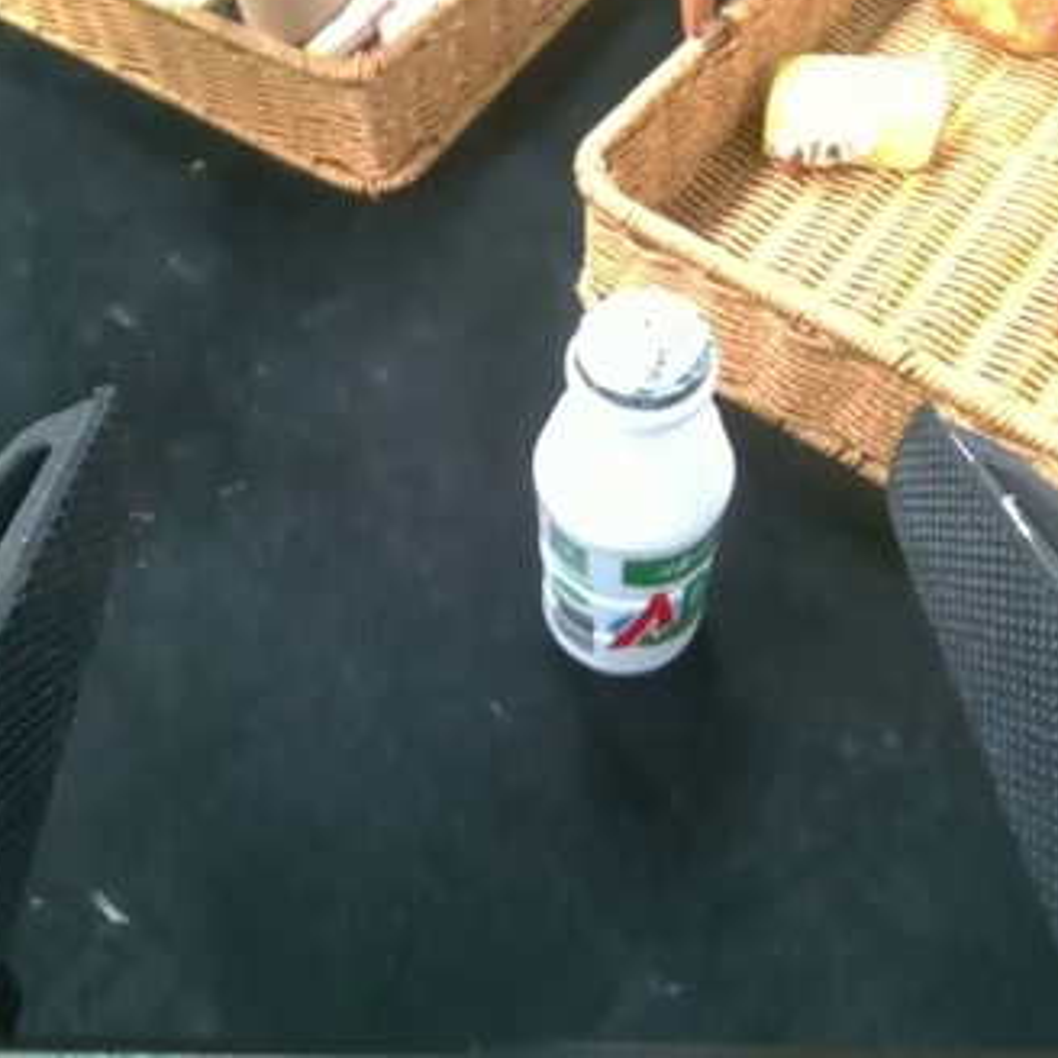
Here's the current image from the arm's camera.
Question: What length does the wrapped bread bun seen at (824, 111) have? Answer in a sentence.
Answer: Measured end to end, the wrapped bread bun seen at (824, 111) is approximately 2.6 inches.

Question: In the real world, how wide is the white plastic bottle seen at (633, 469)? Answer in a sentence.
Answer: A grasp on the white plastic bottle seen at (633, 469) requires a jaw opening of about 1.9 inches.

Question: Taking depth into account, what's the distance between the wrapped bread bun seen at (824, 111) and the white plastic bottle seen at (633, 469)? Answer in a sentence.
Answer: The actual distance between the wrapped bread bun seen at (824, 111) and the white plastic bottle seen at (633, 469) is close to 9.4 inches.

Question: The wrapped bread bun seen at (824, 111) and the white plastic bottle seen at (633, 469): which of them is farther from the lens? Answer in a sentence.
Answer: Seen from the camera, of the wrapped bread bun seen at (824, 111) and the white plastic bottle seen at (633, 469) the further one is the wrapped bread bun.

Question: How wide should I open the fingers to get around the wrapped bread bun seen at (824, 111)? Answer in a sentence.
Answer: From the image, the width of the wrapped bread bun seen at (824, 111) is estimated at 1.6 inches.

